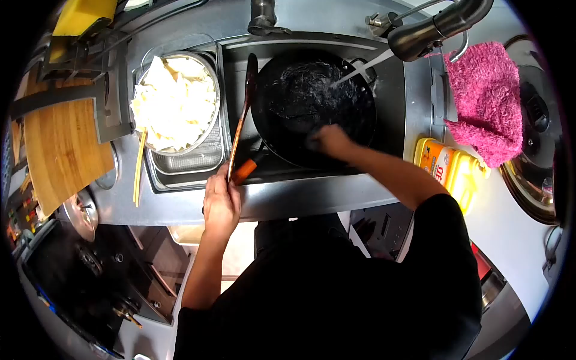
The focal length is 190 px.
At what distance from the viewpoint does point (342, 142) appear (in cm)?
40.7

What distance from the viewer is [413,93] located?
368mm

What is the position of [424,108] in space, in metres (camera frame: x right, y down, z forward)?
(0.401, -0.212, 0.385)

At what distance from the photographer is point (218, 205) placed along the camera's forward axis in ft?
1.087

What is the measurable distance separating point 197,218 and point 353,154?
1.415 feet

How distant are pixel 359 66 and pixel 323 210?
0.533m

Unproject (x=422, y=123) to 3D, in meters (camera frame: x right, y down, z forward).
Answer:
(0.391, -0.167, 0.398)

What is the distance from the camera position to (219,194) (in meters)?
0.333

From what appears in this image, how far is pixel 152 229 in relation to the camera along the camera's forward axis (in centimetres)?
92.2

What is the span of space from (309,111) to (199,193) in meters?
0.404

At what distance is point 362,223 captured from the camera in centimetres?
139.8

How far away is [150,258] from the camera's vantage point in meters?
0.863

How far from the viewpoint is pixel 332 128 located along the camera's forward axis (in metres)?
0.441

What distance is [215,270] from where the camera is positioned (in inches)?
12.84

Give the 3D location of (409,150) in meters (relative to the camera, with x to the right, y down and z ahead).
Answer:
(0.349, -0.090, 0.429)
